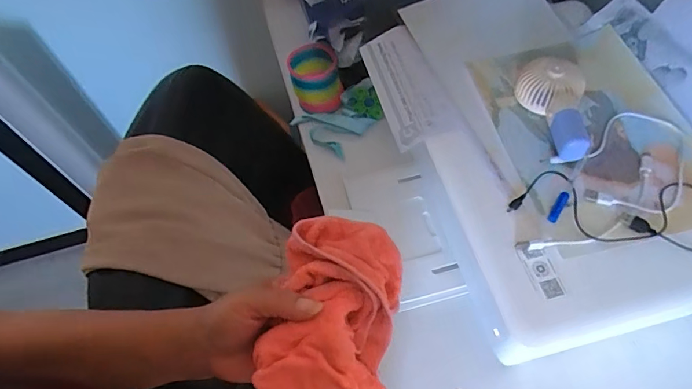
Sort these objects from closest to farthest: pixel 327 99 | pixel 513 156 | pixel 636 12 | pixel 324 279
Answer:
pixel 324 279 → pixel 513 156 → pixel 636 12 → pixel 327 99

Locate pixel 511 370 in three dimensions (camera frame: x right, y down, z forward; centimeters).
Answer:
(20.4, 21.8, 56.5)

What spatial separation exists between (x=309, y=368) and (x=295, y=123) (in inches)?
22.06

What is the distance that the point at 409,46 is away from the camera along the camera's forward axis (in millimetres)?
644

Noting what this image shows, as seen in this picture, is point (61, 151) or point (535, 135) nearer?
point (535, 135)

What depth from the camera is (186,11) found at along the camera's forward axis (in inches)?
35.93

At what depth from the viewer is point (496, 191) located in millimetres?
514

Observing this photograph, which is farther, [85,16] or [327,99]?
[85,16]

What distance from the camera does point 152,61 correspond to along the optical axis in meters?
1.08

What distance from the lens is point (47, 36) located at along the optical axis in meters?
1.02

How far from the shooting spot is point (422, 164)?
28.64 inches

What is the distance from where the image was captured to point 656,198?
1.633 feet

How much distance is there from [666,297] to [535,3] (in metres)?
0.45

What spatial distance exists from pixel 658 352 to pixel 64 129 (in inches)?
48.42

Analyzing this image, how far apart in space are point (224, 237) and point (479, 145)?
12.87 inches

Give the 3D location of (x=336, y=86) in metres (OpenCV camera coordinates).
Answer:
(-0.016, -0.184, 0.784)

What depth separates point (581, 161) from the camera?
0.52 m

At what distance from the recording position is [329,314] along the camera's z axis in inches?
12.29

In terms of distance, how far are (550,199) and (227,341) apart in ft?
1.21

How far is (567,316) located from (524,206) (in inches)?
4.78

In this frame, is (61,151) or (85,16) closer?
(85,16)

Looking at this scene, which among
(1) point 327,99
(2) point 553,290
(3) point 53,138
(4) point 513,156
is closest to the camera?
(2) point 553,290

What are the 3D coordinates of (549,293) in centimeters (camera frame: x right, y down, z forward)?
(20.3, 9.9, 45.7)
